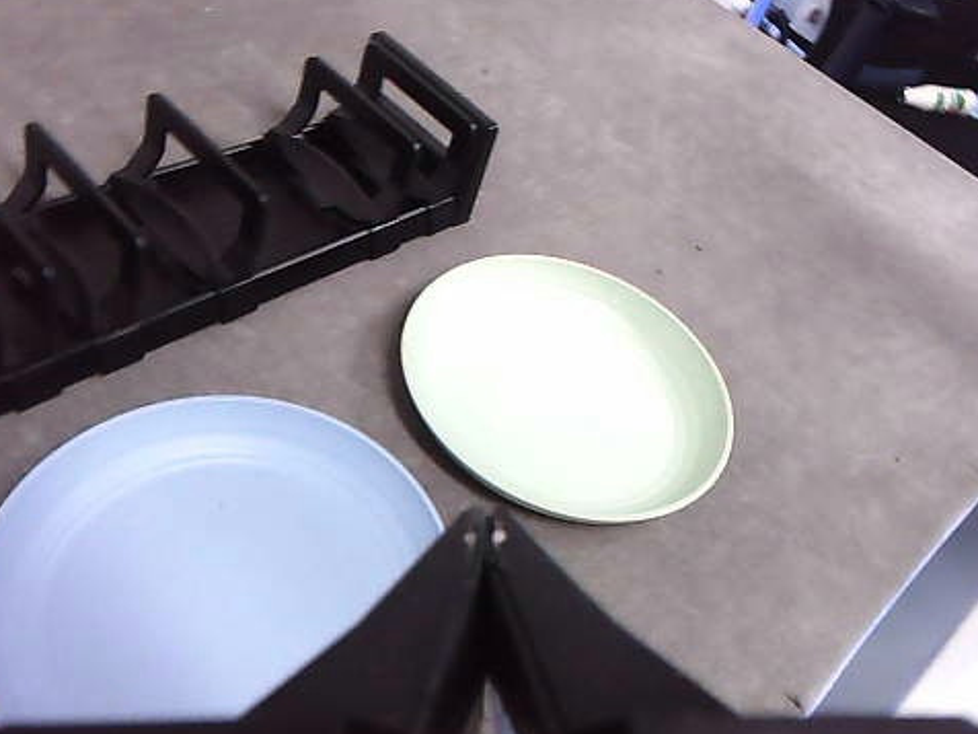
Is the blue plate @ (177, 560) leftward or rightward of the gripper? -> Left
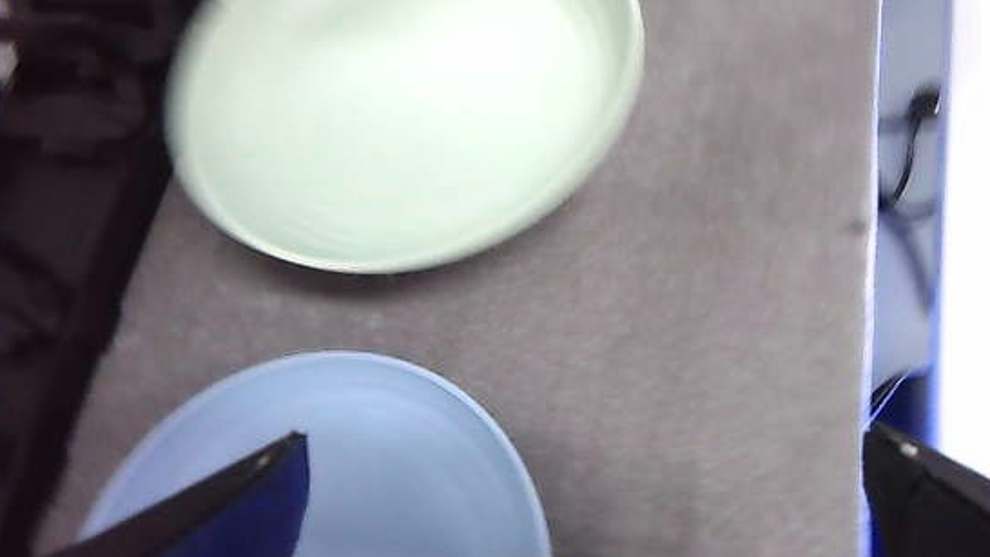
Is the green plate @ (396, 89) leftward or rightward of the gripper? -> Left
